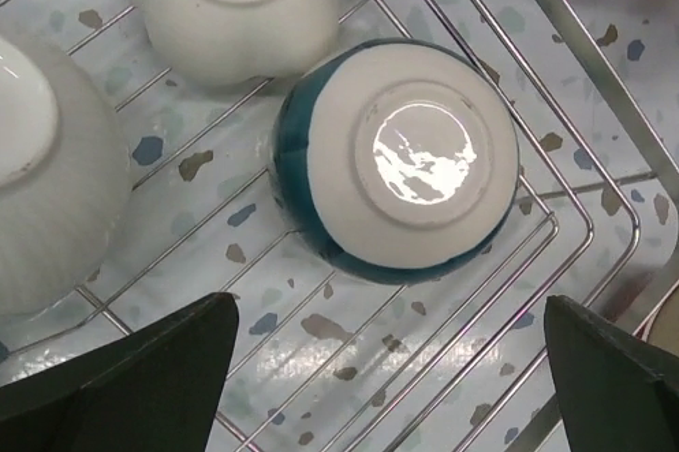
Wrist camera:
[request] In the direction the gripper is pointing, how far off is the dish rack near <574, 38>? Round it.
[reply] 11 centimeters.
[request] Find the left/right offset of the dish rack near <574, 38> relative to the tips of the gripper. Round it.
[reply] Right by 7 centimeters.
